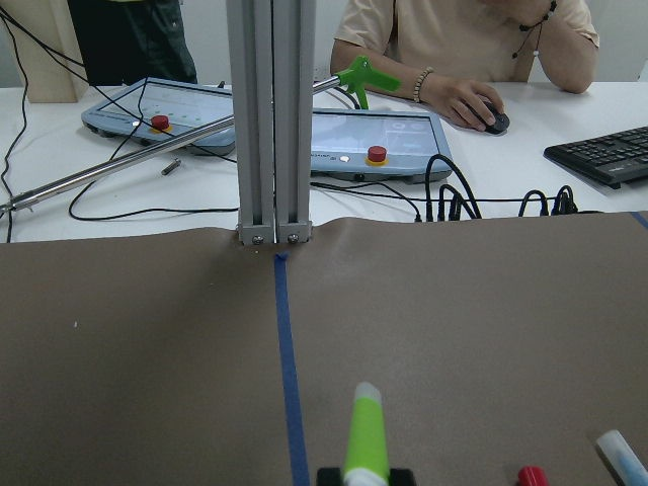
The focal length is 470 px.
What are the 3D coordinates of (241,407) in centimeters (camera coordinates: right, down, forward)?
(-5.6, 11.2, 31.4)

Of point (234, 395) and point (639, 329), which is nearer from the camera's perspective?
point (234, 395)

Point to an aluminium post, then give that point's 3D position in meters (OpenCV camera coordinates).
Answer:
(267, 122), at (-0.045, -0.094, 0.370)

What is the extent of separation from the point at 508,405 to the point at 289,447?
0.154 metres

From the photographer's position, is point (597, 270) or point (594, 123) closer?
point (597, 270)

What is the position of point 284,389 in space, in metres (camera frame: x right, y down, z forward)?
(-0.028, 0.103, 0.326)

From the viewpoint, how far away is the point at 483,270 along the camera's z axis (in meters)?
0.434

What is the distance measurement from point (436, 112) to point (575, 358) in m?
0.732

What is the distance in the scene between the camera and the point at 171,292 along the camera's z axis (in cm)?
39.6

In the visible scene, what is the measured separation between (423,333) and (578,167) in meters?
0.588

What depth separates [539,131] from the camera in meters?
0.941

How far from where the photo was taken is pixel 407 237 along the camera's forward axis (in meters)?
0.469

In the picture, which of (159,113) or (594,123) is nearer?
(159,113)

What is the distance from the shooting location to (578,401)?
1.078 ft

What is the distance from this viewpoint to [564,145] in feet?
2.786

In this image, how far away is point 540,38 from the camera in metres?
1.049

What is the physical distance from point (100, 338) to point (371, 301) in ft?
0.705

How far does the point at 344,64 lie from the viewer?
108.7cm
